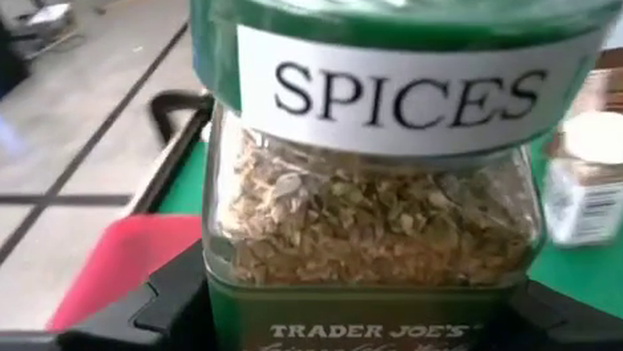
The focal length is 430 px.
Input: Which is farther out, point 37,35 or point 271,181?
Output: Point 37,35
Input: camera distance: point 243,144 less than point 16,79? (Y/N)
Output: Y
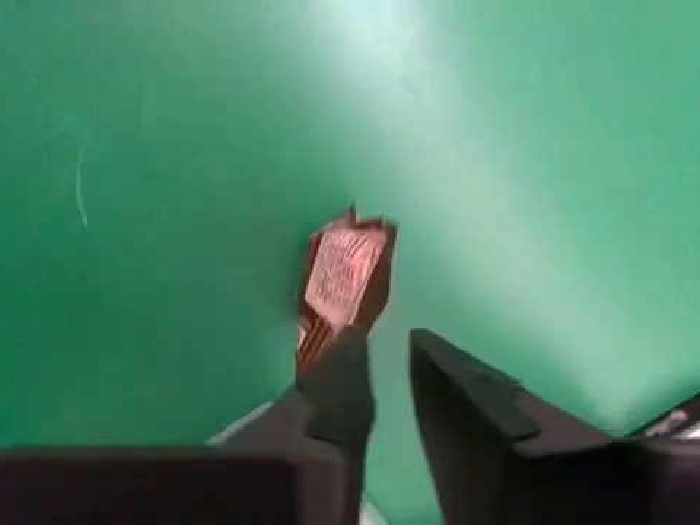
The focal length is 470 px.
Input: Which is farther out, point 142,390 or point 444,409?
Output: Point 142,390
